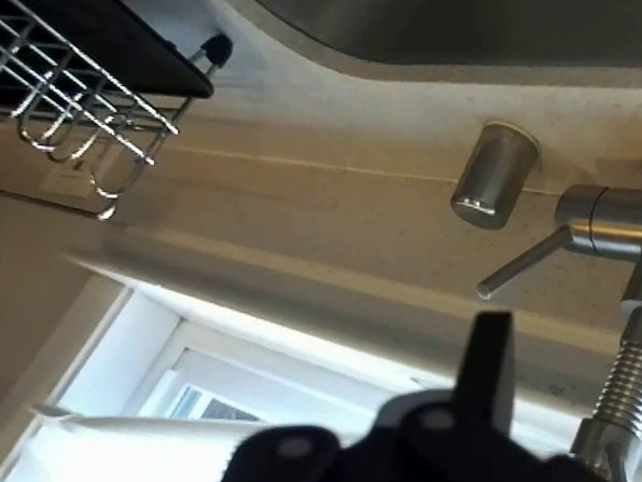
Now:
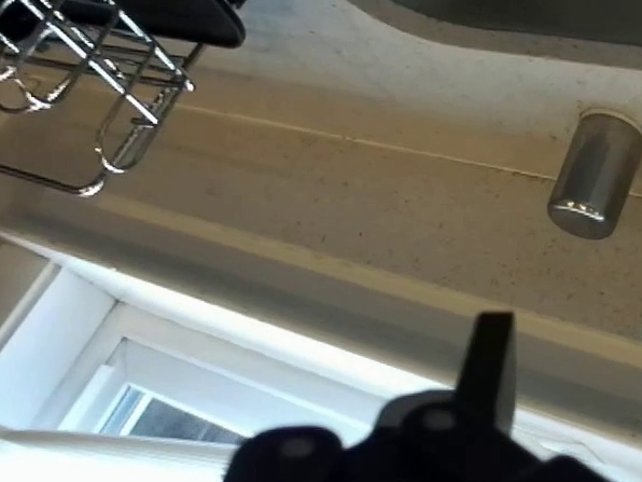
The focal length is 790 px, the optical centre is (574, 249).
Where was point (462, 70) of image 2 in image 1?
[391, 99]
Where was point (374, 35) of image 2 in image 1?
[323, 77]
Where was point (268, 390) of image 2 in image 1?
[292, 385]
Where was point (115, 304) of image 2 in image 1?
[181, 321]
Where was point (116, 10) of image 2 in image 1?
[105, 76]
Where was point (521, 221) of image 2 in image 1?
[463, 223]
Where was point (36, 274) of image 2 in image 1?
[115, 297]
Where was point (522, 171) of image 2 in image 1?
hidden
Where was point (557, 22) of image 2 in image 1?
[450, 52]
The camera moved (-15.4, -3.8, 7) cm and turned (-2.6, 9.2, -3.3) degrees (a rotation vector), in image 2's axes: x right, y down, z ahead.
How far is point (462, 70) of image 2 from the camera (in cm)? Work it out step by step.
Match in image 1: (391, 99)
Lens distortion: small
Without the rotation = (391, 99) rotated by (2.6, -9.2, 3.3) degrees = (259, 38)
Parallax in x = 259 - 462 = -203 px
Pixels from centre = 259 - 574 = -315 px
Depth = (focal length × move right - pixels from centre × move ahead) / parallax = (790 × (-15.4) - (-315) × 7) / (-203) = (-12166 - (-2205)) / (-203) = -9961 / (-203) = 49.1 cm
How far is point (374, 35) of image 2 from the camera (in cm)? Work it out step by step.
Match in image 1: (323, 77)
Lens distortion: small
Without the rotation = (323, 77) rotated by (2.6, -9.2, 3.3) degrees = (183, 7)
Parallax in x = 183 - 374 = -191 px
Pixels from centre = 183 - 574 = -391 px
Depth = (focal length × move right - pixels from centre × move ahead) / parallax = (790 × (-15.4) - (-391) × 7) / (-191) = (-12166 - (-2737)) / (-191) = -9429 / (-191) = 49.4 cm
